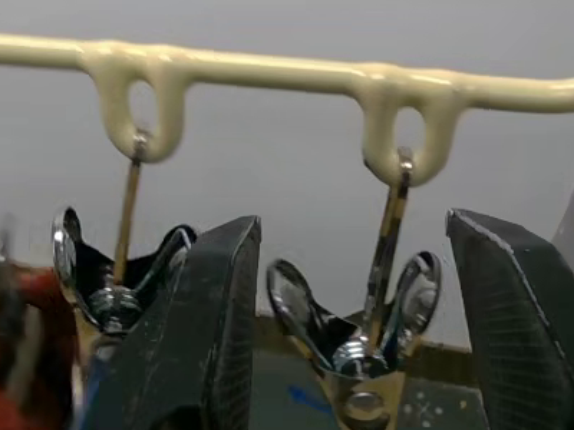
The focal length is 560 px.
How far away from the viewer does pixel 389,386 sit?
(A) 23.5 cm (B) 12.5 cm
B
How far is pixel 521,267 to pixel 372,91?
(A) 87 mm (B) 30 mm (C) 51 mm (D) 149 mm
C
